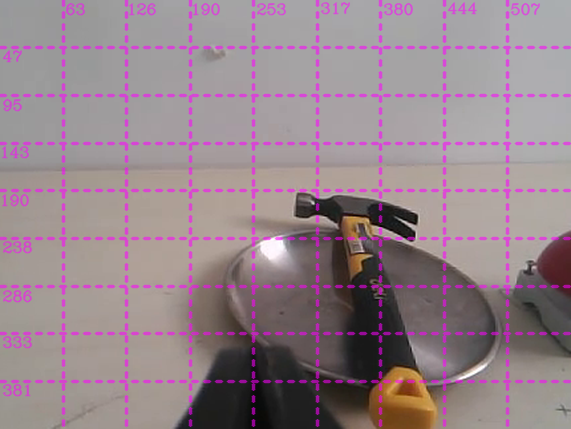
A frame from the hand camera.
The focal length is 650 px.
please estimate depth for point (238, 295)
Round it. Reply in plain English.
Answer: I'd estimate 48 cm.
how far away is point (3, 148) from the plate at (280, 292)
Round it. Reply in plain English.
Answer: It comes to 34 cm.
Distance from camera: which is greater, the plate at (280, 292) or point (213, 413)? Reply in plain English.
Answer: The farther one is the plate at (280, 292).
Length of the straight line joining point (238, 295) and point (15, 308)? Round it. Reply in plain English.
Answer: The distance is about 16 cm.
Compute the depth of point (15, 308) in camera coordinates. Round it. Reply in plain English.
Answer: The depth is 46 cm.
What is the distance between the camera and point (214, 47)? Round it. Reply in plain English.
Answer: The camera is 65 cm from point (214, 47).
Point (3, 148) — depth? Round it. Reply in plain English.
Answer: Roughly 65 cm.
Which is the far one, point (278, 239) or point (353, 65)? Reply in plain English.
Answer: Point (353, 65), I'd say.
